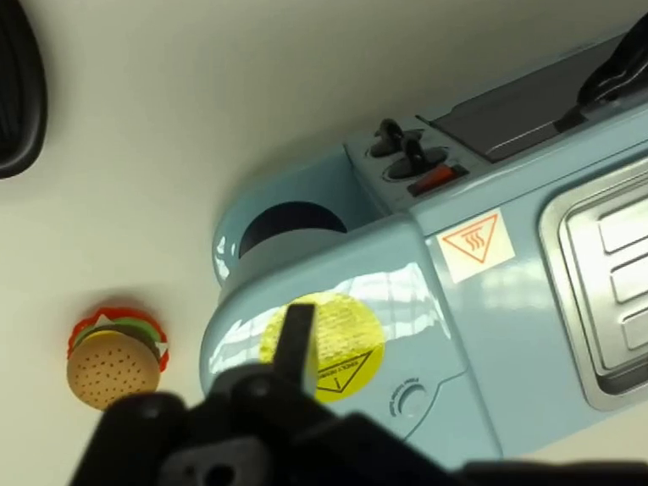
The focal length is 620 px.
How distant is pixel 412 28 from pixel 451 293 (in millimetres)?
240

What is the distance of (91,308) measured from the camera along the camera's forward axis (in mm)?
515

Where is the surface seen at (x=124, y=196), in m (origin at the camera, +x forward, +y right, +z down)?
(0.486, -0.152, -0.035)

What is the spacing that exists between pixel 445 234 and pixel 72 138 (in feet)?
0.980

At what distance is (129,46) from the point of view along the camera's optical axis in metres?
0.451

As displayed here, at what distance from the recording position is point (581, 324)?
0.338 m

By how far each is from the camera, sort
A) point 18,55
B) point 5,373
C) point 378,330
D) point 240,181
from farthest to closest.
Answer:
point 5,373 > point 240,181 > point 18,55 > point 378,330

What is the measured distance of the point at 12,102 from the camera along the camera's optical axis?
1.428 feet

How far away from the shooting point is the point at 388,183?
13.87 inches

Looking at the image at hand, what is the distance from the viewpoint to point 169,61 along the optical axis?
1.501 feet

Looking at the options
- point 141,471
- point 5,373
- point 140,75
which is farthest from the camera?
point 5,373

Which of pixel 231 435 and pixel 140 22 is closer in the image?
pixel 231 435

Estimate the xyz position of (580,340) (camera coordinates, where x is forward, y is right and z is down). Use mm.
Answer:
(341, 145, 55)

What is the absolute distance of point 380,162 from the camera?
1.277 ft

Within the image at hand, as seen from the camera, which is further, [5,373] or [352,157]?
[5,373]

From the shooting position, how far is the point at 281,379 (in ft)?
0.393

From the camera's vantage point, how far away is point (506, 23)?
18.80 inches

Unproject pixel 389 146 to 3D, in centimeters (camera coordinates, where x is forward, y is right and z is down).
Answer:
(40.0, 4.2, -6.3)

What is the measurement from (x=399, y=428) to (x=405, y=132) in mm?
196

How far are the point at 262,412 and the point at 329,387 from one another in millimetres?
226

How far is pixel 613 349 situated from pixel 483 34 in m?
0.261

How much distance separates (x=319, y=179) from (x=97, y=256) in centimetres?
18.8

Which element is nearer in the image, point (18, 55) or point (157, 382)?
point (18, 55)
